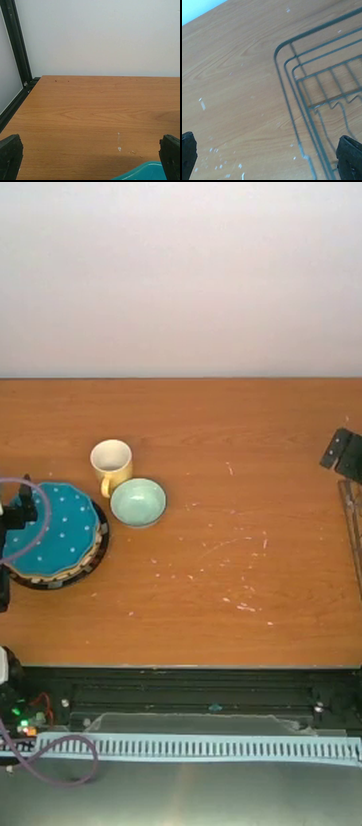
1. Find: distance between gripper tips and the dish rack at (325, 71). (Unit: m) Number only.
0.241
